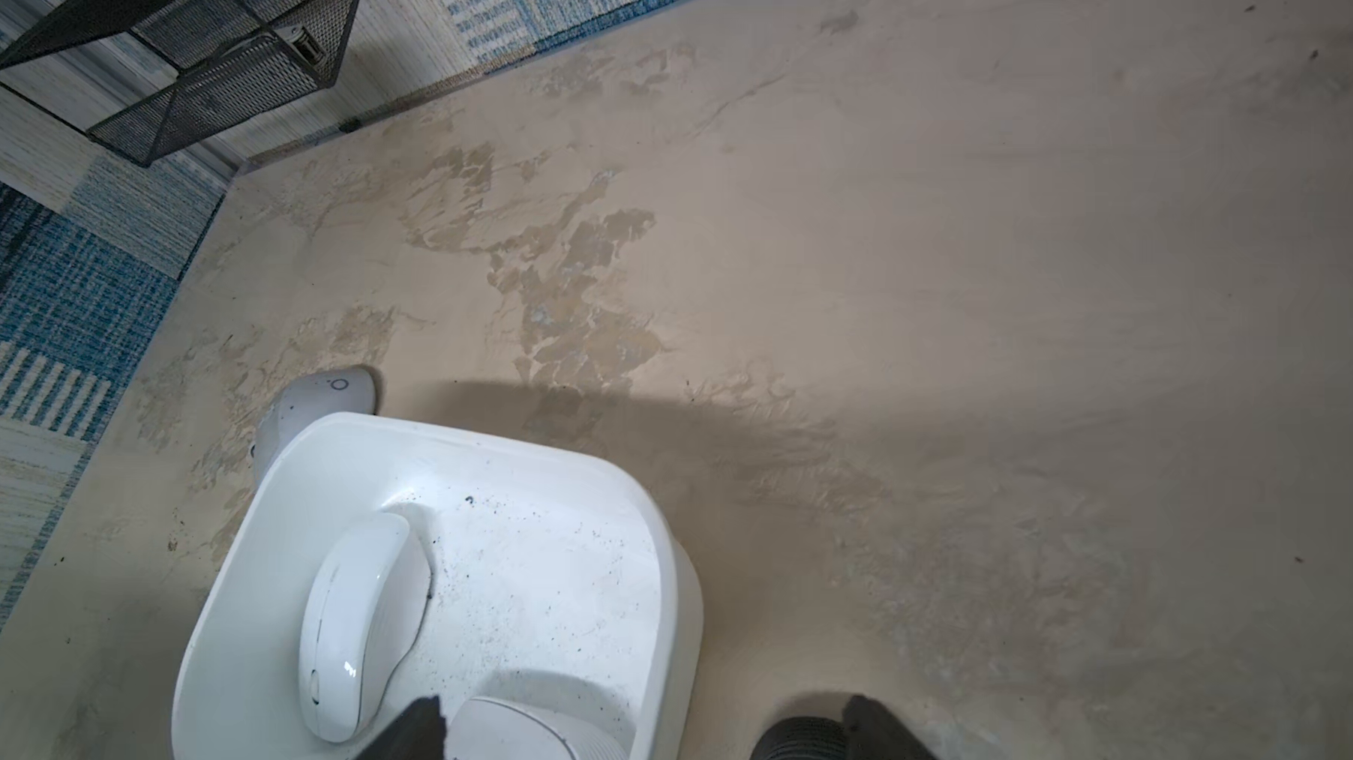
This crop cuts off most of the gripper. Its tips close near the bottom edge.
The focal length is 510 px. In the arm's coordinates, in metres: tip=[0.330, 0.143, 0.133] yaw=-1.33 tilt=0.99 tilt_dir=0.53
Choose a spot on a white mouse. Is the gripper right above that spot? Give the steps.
White mouse: at (375, 575)
Where the gripper would land: (765, 727)
Gap right in the picture ~ -0.193 m
Gap up in the picture ~ 0.063 m
Picture right, in the arm's axes = (cos(yaw), sin(yaw)) = (cos(-1.33), sin(-1.33)) = (0.238, -0.971)
Picture up, in the arm's axes = (-sin(yaw), cos(yaw)) = (0.971, 0.238)
Move = gap right * picture right + gap up * picture up = -0.193 * (0.238, -0.971) + 0.063 * (0.971, 0.238) = (0.015, 0.202) m
Target = tip + move = (0.330, 0.143) + (0.015, 0.202) = (0.345, 0.345) m
Length of the move = sqrt(0.015**2 + 0.202**2) = 0.203 m
Lined up (within 0.02 m)? 0.203 >= 0.02, so no
